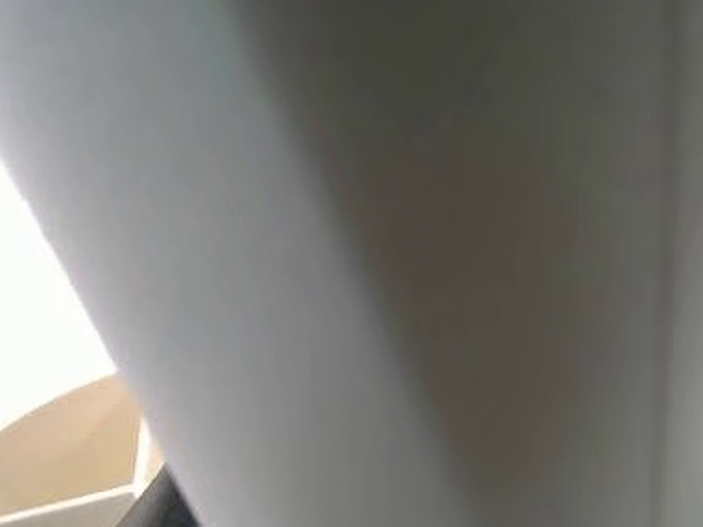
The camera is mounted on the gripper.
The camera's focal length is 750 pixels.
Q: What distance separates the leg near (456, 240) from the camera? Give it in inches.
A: It's roughly 1.9 inches from the lens.
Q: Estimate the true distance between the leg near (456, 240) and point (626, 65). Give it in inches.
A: Looks like 0.6 inches.
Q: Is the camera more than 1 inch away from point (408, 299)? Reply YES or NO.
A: YES
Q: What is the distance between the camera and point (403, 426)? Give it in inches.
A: Looks like 2.2 inches.
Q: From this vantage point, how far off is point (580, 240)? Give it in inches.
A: That's 1.9 inches.
